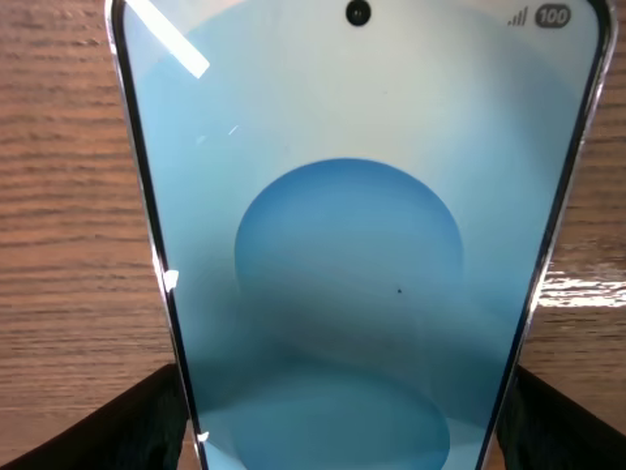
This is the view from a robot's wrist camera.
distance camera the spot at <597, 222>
77 millimeters
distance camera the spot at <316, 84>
60 millimeters
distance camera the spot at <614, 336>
89 millimeters
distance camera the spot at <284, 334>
77 millimeters
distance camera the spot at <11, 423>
116 millimeters
